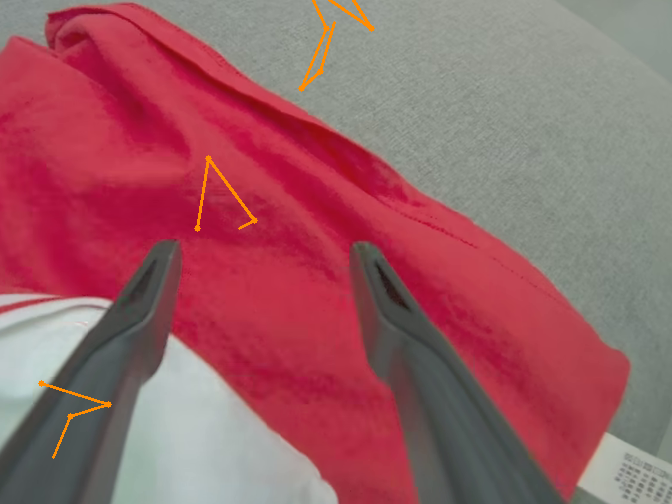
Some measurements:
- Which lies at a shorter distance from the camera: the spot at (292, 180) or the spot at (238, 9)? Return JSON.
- {"value": "spot at (292, 180)"}
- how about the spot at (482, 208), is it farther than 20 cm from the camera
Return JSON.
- {"value": true}
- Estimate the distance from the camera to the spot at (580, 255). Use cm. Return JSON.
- {"value_cm": 26.4}
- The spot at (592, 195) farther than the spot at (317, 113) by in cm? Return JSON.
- {"value_cm": 5.4}
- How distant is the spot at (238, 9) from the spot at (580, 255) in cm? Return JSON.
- {"value_cm": 26.2}
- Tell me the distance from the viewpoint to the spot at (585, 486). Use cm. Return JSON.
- {"value_cm": 18.3}
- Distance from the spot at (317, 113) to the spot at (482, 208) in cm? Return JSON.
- {"value_cm": 10.6}
